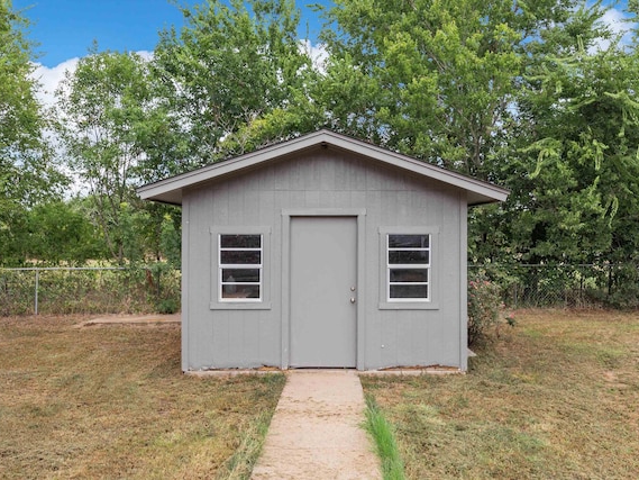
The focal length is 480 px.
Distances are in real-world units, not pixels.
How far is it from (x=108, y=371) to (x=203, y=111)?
10.2 meters

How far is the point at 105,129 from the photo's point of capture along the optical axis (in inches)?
539

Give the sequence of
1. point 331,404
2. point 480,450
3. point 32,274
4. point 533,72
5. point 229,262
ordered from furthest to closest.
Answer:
point 533,72 → point 32,274 → point 229,262 → point 331,404 → point 480,450

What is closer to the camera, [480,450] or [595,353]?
[480,450]

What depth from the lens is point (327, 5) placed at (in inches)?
664

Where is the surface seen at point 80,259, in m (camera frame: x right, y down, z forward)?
(-6.39, 0.51, 12.83)

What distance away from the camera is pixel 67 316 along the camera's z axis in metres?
10.8

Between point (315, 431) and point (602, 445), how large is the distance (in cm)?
240

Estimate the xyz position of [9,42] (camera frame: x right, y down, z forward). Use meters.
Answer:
(-8.65, -5.52, 13.43)

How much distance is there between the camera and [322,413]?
4.59 meters

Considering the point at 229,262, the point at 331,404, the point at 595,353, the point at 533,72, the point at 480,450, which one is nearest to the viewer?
the point at 480,450

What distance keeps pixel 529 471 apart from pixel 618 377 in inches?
137

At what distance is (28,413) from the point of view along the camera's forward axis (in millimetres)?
4780

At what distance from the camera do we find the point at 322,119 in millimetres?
13758

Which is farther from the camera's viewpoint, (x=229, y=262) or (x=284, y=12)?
(x=284, y=12)

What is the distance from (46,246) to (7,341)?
469cm

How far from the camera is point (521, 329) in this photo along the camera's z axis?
9284mm

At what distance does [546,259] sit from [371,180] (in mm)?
8307

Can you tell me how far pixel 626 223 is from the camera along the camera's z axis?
11.7 meters

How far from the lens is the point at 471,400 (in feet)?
16.6

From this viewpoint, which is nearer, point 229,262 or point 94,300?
point 229,262

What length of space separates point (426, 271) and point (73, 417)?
4.26 m

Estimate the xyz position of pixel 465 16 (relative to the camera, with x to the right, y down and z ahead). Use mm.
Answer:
(4171, -6382, 13538)
